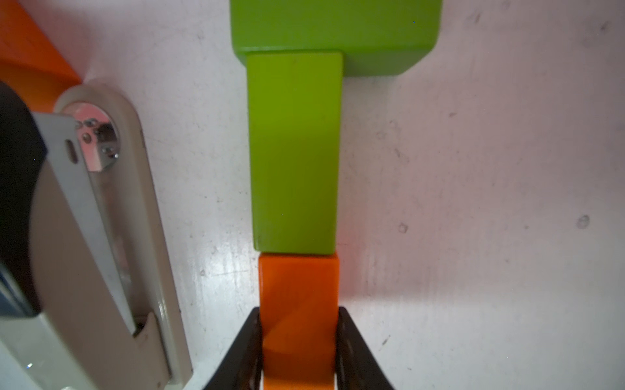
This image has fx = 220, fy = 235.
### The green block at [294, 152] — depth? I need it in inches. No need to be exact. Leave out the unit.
3

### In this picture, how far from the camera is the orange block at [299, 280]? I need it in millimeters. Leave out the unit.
80

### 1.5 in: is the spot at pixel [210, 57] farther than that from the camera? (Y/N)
Y

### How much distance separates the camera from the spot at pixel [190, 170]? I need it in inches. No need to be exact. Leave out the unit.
4

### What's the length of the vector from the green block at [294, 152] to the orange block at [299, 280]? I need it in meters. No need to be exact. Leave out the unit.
0.04

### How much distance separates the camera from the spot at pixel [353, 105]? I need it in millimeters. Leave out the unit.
94

